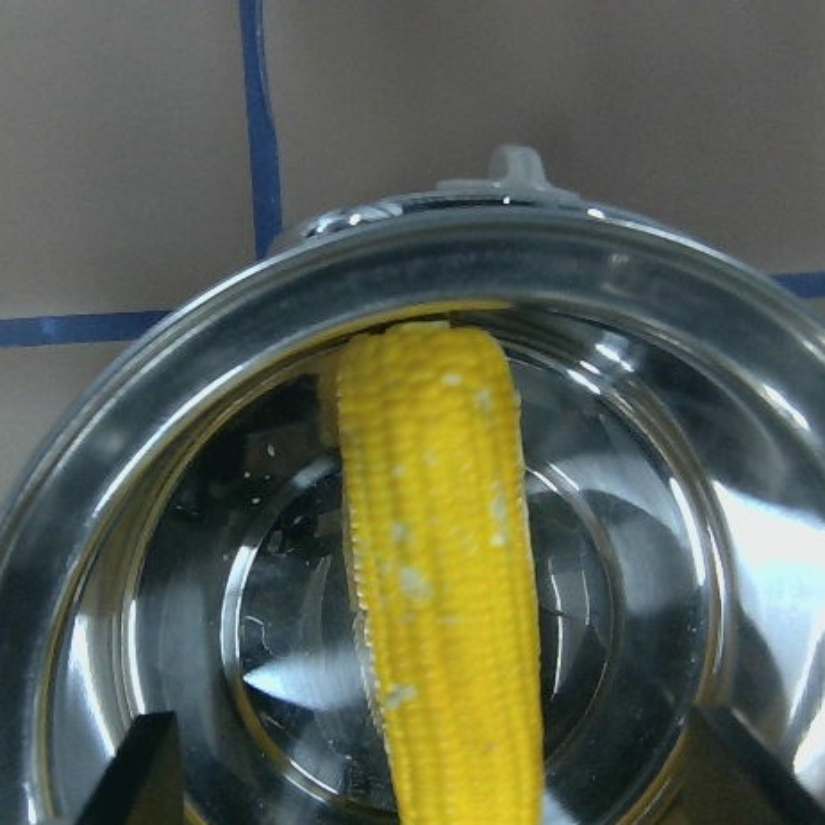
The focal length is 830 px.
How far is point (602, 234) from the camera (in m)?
0.190
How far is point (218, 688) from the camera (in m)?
0.270
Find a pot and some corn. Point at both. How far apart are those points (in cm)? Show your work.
Pot: at (795, 441), depth ≈ 21.7 cm
Corn: at (441, 579), depth ≈ 22.3 cm
Gap in the image plane ≈ 10.0 cm
Depth gap = 22.3 - 21.7 = 0.6 cm
Total distance = sqrt(gap in the image plane^2 + depth gap^2) = sqrt(10.0^2 + 0.6^2) = 10.0 cm
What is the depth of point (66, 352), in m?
0.310
